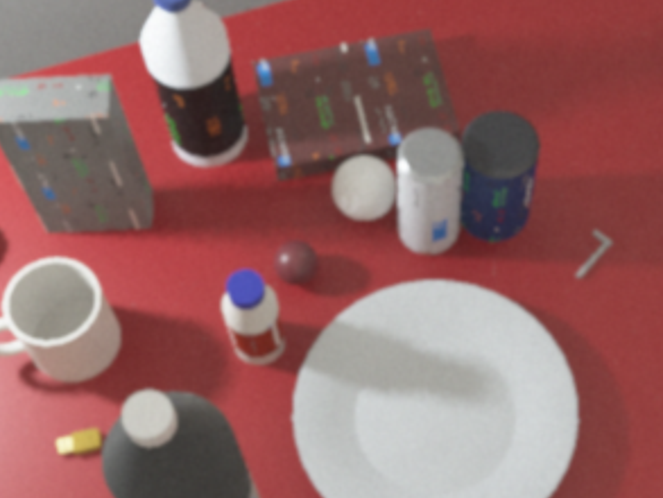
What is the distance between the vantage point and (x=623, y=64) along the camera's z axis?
4.097 feet

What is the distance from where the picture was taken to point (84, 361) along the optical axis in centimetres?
110.2

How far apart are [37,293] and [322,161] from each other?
0.905 ft

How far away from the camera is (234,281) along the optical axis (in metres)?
1.04

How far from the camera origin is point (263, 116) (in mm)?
1241

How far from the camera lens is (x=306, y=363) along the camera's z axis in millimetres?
1101

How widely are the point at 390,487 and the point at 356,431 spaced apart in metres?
0.06

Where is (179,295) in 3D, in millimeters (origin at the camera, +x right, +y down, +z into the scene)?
(-133, 41, 1162)

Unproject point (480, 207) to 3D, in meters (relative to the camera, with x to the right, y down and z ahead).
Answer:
(0.128, -0.036, 1.114)

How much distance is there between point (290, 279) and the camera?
3.724 ft

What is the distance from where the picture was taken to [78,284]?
112.8 centimetres

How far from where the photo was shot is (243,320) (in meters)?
1.05

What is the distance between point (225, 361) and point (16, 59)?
0.71m
